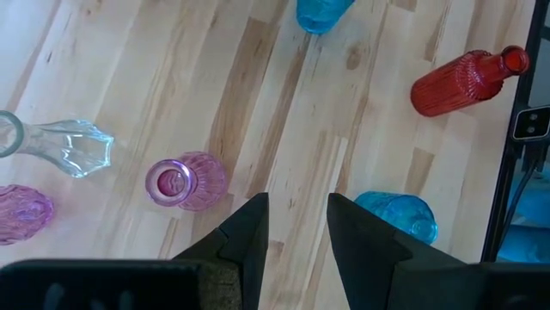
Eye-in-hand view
which way to nudge the arm for the red vase at [462, 83], left or right
=> Right.
which way to nudge the arm for the blue vase at [401, 209], left or right
=> Right.
which way to nudge the arm for the ribbed pink vase at [26, 206], left or right
=> Left.
How far is the ribbed pink vase at [26, 206] from the tool's pointing line, up or down, in the wrist camera image?
=> 3.4 in down.
How much approach distance remains between the fingertips and the ribbed pink vase at [26, 206]?
=> 5.8 in.
Forward distance along the tool axis, fingertips to the blue vase at [401, 209]?
=> 5.9 in.
